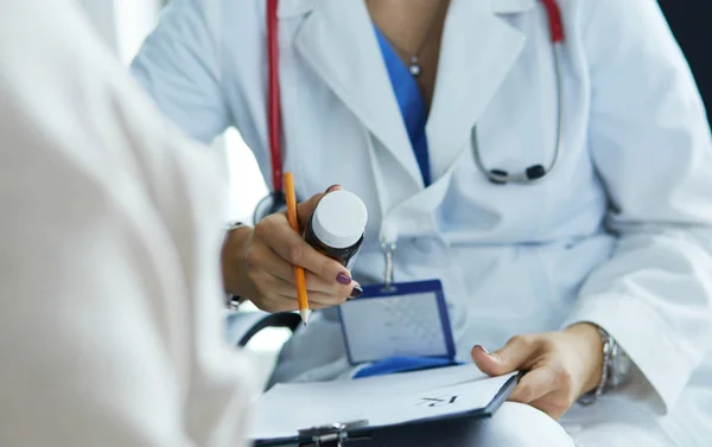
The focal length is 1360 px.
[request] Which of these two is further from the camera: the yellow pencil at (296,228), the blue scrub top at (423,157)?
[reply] the blue scrub top
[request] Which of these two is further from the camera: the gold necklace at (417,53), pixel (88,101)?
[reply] the gold necklace at (417,53)
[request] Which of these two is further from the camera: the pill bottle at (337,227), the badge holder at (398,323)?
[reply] the badge holder
